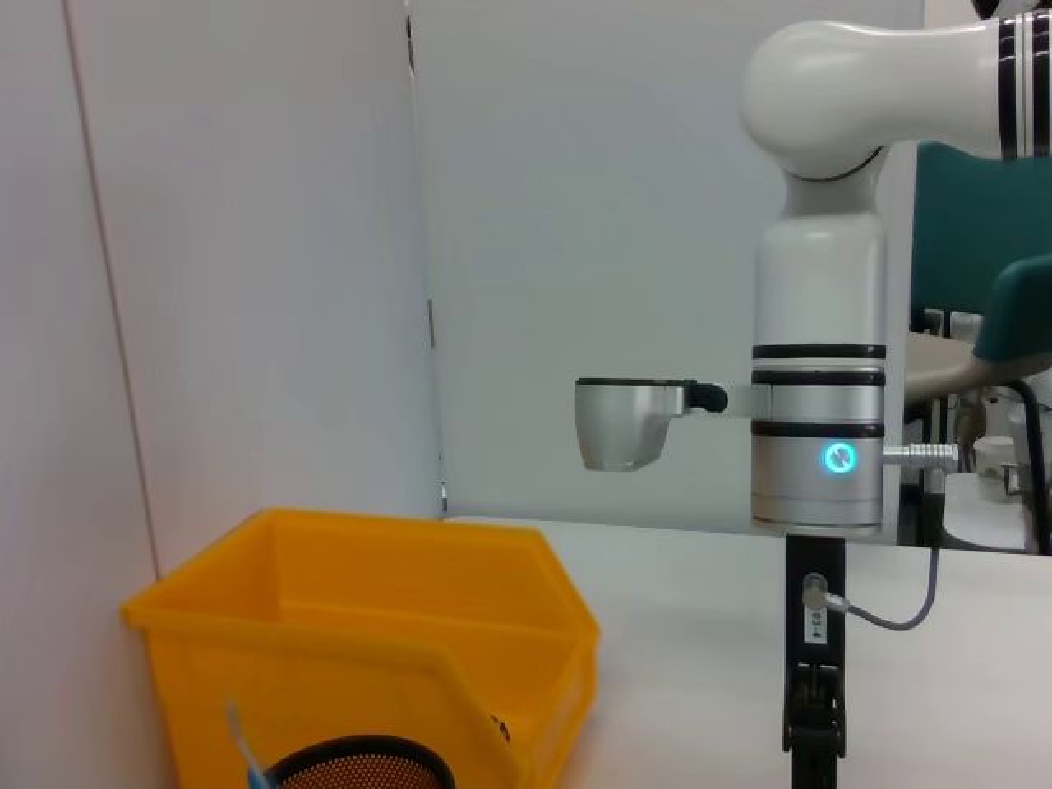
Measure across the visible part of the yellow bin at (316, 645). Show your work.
Real span ≈ 23.8 cm
Opposite edges: (148, 649), (595, 649)
Span in pixels = 595 − 148 = 447 px
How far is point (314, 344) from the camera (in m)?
0.697
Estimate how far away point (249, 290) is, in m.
0.612
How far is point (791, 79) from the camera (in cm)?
41.3
